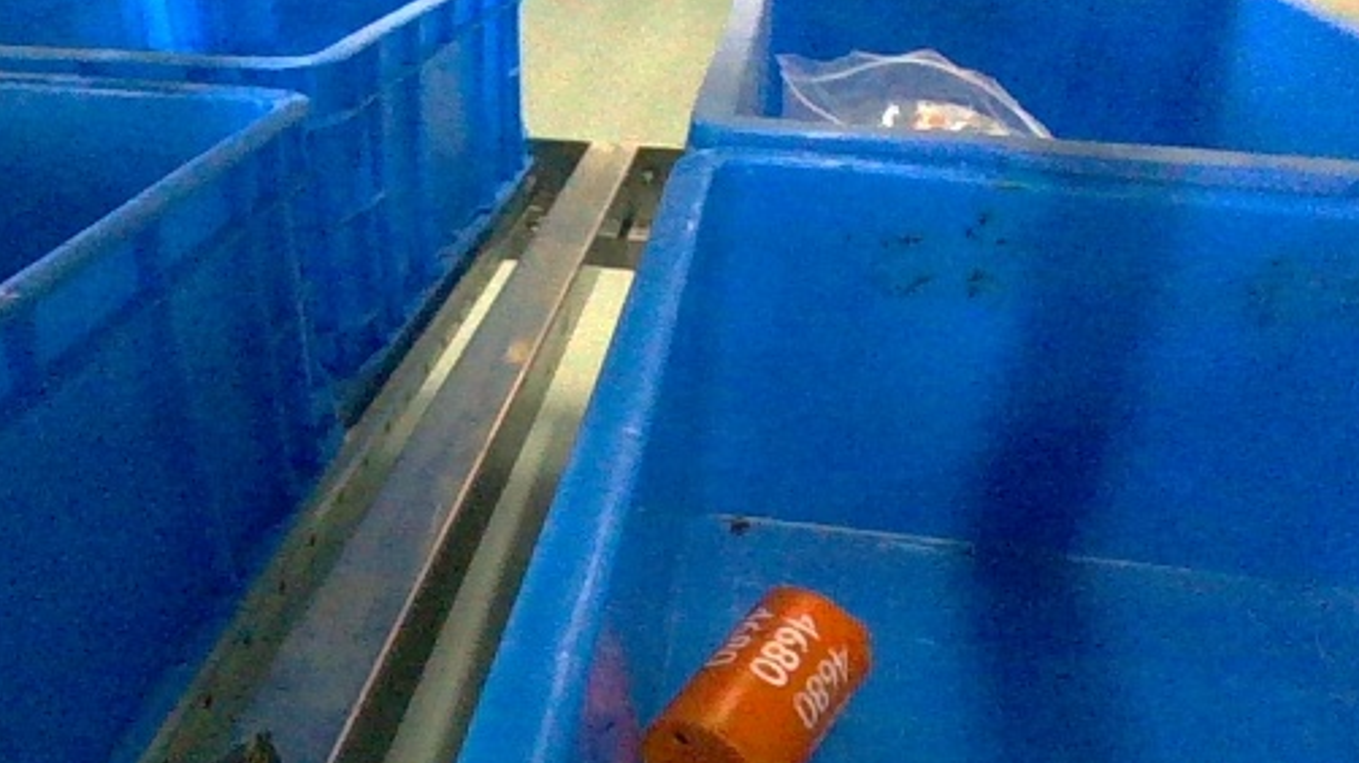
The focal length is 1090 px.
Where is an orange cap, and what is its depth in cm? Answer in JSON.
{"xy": [729, 745], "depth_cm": 29.8}
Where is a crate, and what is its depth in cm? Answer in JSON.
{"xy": [1092, 426], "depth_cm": 41.4}
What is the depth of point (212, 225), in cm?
37.0
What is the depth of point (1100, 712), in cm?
38.3
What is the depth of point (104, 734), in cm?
33.4
